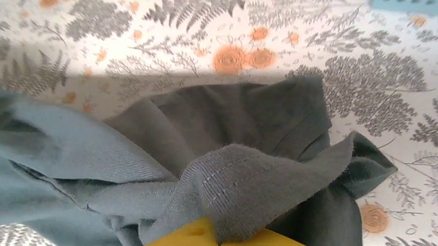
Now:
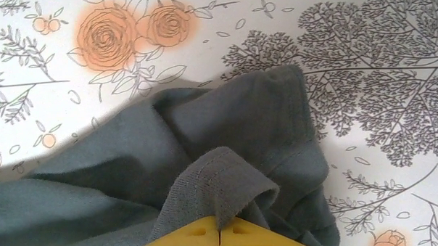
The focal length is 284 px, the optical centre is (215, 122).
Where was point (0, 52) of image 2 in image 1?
[175, 61]
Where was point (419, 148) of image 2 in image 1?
[385, 128]
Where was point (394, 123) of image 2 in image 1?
[372, 114]
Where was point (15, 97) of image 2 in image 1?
[177, 82]
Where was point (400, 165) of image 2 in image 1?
[375, 135]
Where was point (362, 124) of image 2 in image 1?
[354, 113]
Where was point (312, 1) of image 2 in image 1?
[333, 55]
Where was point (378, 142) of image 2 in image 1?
[363, 122]
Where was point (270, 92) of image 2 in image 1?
[307, 86]
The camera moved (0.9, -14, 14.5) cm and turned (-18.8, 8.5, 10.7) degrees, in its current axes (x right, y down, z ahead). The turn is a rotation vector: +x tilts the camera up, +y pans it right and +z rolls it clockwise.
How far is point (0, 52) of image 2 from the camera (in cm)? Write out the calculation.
Match in image 1: (175, 61)
Lens distortion: small
Corrected for the turn = (175, 61) rotated by (18.8, -8.5, -10.7) degrees = (99, -37)
Parallax in x = 99 - 0 = 99 px
Pixels from centre = 99 - 215 = -116 px
Depth = (focal length · move right - pixels from centre · move ahead) / parallax = (284 · 0.9 - (-116) · 14.5) / 99 = (255.6 - (-1682)) / 99 = 1937.6 / 99 = 19.6 cm
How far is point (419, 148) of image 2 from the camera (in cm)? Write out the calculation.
Match in image 1: (385, 128)
Lens distortion: small
Corrected for the turn = (385, 128) rotated by (18.8, -8.5, -10.7) degrees = (330, 7)
Parallax in y = 7 - 148 = -141 px
Pixels from centre = 7 - 122 = -115 px
Depth = (focal length · move down - pixels from centre · move ahead) / parallax = (284 · (-14) - (-115) · 14.5) / (-141) = (-3976 - (-1667.5)) / (-141) = -2308.5 / (-141) = 16.4 cm
